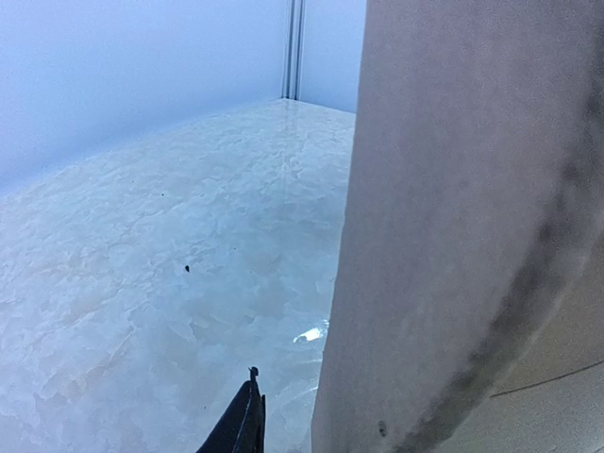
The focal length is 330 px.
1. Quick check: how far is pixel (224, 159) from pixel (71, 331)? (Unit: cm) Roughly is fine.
28 centimeters
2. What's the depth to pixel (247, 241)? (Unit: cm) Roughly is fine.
27 centimeters
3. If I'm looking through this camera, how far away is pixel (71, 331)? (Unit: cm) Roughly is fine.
17 centimeters
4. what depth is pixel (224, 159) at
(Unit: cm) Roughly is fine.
40 centimeters
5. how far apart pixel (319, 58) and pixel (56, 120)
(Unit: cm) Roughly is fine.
57 centimeters
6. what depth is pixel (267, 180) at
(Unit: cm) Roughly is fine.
36 centimeters
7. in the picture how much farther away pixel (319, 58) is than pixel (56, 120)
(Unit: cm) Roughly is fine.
35 centimeters
